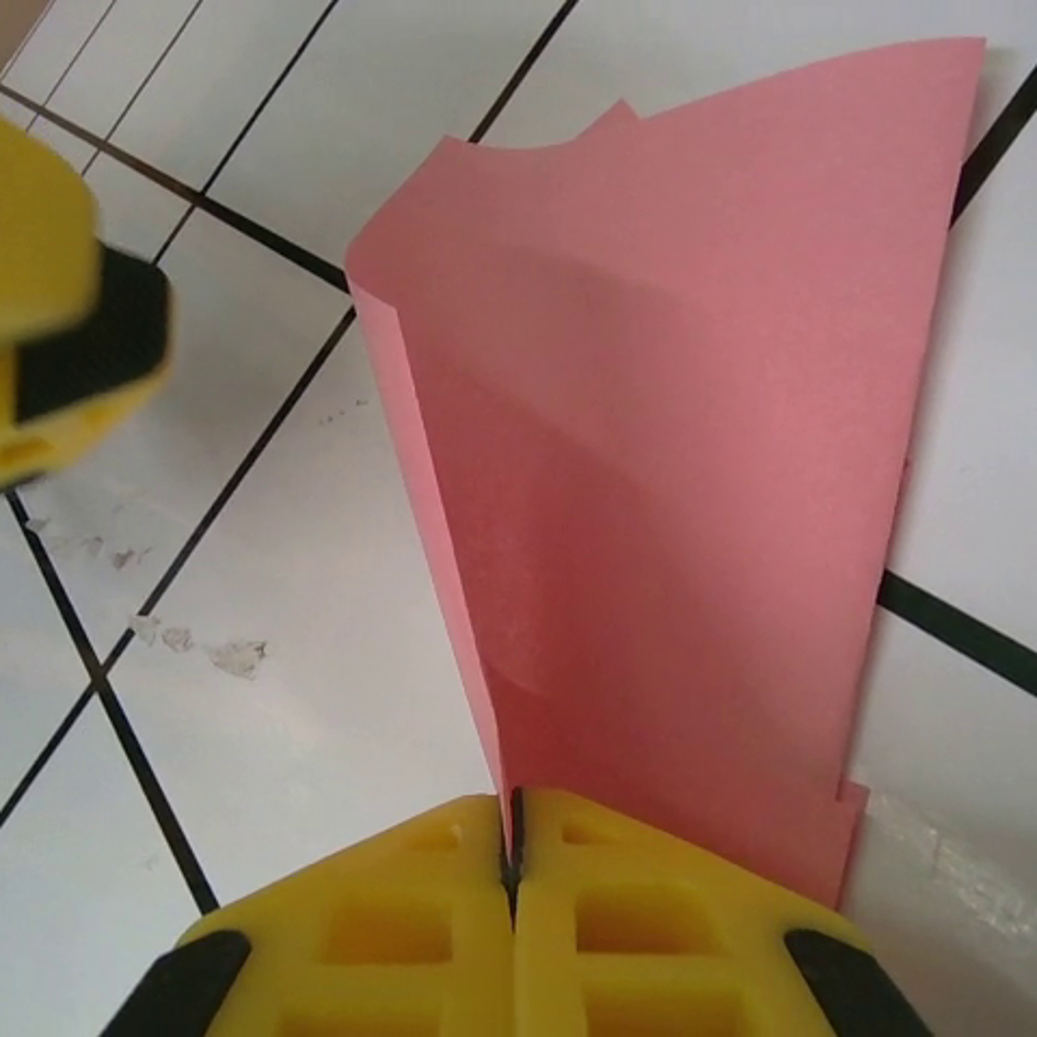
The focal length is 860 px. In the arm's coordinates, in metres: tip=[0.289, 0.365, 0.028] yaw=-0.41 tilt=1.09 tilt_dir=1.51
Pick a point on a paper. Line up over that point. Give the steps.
Paper: at (649, 329)
Where the gripper would land: (589, 861)
Offset right in the picture ≈ 0.019 m
Offset up in the picture ≈ 0.072 m
Picture right, in the arm's axes = (cos(yaw), sin(yaw)) = (cos(-0.41), sin(-0.41)) = (0.917, -0.399)
Picture up, in the arm's axes = (-sin(yaw), cos(yaw)) = (0.399, 0.917)
Move = offset right * picture right + offset up * picture up = 0.019 * (0.917, -0.399) + 0.072 * (0.399, 0.917) = (0.046, 0.058) m
New position = tip + move = (0.289, 0.365) + (0.046, 0.058) = (0.335, 0.423) m
Length of the move = sqrt(0.046^2 + 0.058^2) = 0.074 m
Lined up already (within 0.02 m)? 0.074 >= 0.02, so no
